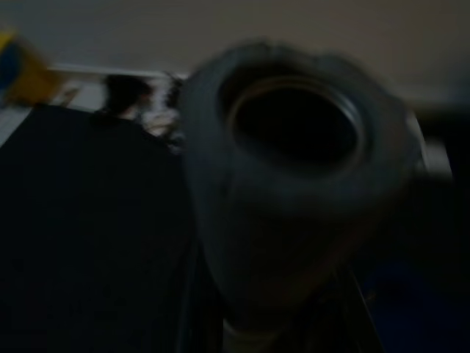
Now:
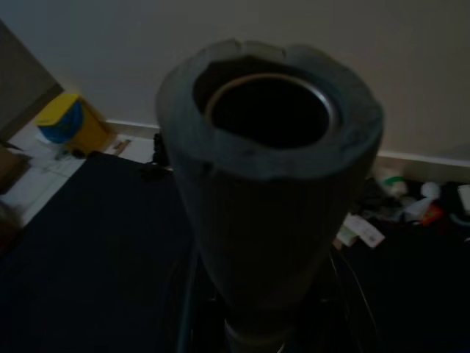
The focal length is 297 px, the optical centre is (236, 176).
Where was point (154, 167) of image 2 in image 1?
[105, 115]
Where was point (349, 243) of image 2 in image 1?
hidden
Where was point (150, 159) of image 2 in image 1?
[103, 108]
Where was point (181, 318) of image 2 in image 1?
on the gripper
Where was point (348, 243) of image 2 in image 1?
hidden
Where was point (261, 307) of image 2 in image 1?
on the gripper
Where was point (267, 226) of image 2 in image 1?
on the gripper
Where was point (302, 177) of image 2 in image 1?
on the gripper
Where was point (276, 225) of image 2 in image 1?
on the gripper
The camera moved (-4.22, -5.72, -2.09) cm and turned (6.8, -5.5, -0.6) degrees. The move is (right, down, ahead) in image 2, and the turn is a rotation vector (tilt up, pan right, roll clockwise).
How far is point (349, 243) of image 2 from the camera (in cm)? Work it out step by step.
Match in image 1: hidden, so can't triangulate
Estimated depth ≈ 70.4 cm
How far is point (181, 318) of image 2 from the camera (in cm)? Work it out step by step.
Match in image 1: it moves with the camera, so can't triangulate
Estimated depth ≈ 6.0 cm
